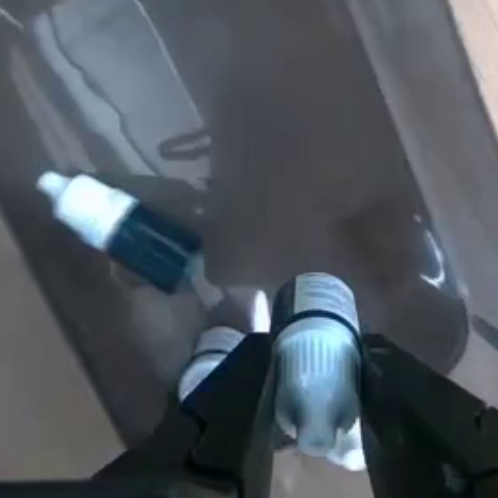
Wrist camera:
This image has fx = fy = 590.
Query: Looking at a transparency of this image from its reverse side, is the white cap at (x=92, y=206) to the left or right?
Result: right
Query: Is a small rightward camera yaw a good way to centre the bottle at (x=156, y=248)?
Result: no
